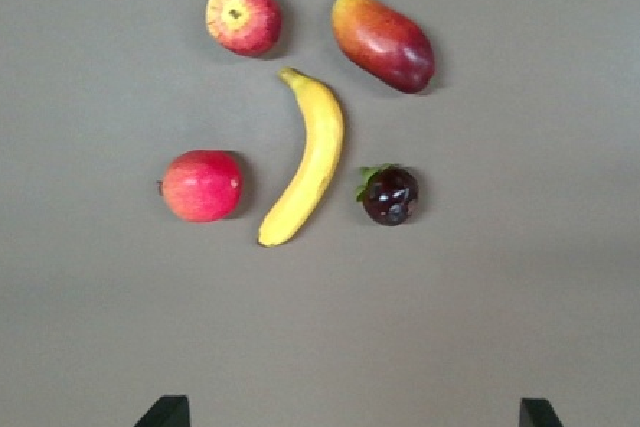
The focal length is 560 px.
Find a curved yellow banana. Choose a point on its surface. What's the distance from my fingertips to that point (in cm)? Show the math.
Where the fingertips would meet: at (354, 426), depth: about 16.4 cm
Curved yellow banana: at (319, 107), depth: about 57.0 cm
Ahead = object depth - fingertip depth = 57.0 - 16.4 = 40.6 cm
Right of the fingertips: about -6.1 cm
Down from the fingertips: about -17.2 cm
Distance = sqrt(ahead^2 + right^2 + down^2) = sqrt(40.6^2 + (-6.1)^2 + (-17.2)^2) = 44.5 cm
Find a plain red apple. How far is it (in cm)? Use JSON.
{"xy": [242, 13], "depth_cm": 53.1}
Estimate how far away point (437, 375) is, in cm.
64.1
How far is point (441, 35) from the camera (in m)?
0.581
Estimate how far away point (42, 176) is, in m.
0.639
